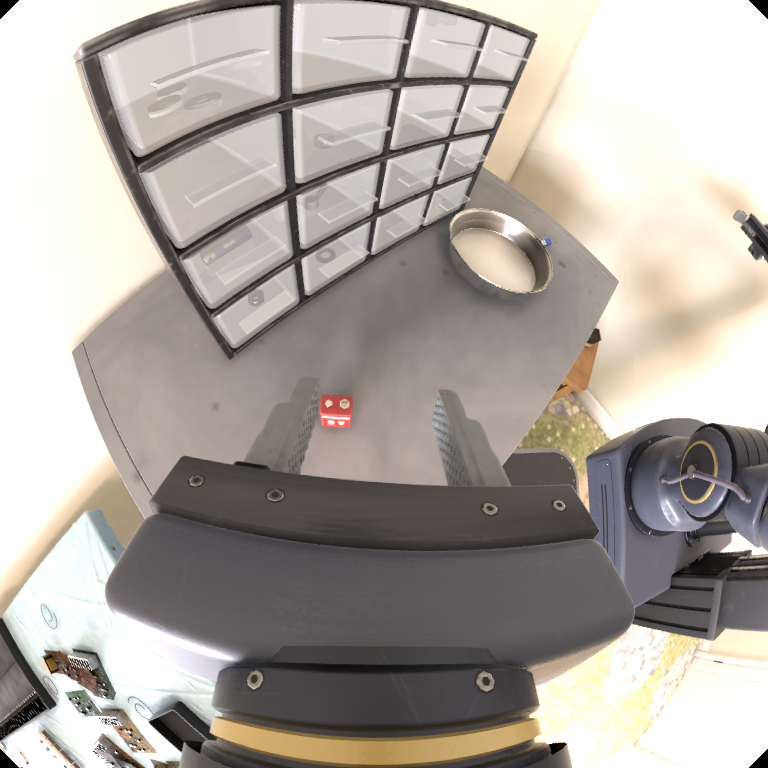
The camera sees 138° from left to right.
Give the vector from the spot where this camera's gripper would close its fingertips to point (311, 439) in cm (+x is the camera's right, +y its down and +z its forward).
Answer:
(-6.4, 4.3, 12.5)

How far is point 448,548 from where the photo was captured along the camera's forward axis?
60 mm

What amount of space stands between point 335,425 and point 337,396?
39 mm

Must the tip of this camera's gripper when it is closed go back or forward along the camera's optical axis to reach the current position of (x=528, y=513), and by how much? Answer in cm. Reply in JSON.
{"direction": "back", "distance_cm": 9.5}

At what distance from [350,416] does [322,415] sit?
0.075 feet

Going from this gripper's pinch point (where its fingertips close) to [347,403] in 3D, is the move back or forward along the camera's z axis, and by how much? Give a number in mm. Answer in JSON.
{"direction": "forward", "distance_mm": 95}

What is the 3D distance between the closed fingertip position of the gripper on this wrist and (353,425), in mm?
141

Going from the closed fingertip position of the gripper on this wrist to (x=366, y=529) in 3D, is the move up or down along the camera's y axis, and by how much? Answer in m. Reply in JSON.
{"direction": "down", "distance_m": 0.022}

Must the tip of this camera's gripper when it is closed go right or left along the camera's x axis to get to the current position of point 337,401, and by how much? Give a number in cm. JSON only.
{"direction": "left", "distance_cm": 3.5}

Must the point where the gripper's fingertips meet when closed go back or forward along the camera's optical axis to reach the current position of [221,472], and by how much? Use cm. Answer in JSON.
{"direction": "back", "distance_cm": 9.3}

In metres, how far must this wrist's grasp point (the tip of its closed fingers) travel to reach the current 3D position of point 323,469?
0.145

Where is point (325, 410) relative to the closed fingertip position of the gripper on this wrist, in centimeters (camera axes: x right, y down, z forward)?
(-4.4, 1.3, 9.1)

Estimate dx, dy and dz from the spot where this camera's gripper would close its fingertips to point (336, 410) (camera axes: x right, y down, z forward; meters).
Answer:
(-0.035, 0.013, 0.092)

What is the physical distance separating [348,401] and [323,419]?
0.031m

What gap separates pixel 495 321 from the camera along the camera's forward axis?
36.7 centimetres

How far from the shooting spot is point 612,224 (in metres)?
0.780

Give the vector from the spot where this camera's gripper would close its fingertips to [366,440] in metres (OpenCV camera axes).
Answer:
(-0.013, 0.045, 0.132)

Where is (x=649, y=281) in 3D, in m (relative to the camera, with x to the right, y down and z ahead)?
(0.914, -0.353, 0.791)

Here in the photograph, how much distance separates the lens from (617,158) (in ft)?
2.003

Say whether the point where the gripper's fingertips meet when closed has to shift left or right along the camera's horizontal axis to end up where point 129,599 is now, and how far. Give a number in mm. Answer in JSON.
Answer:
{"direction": "left", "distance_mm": 42}
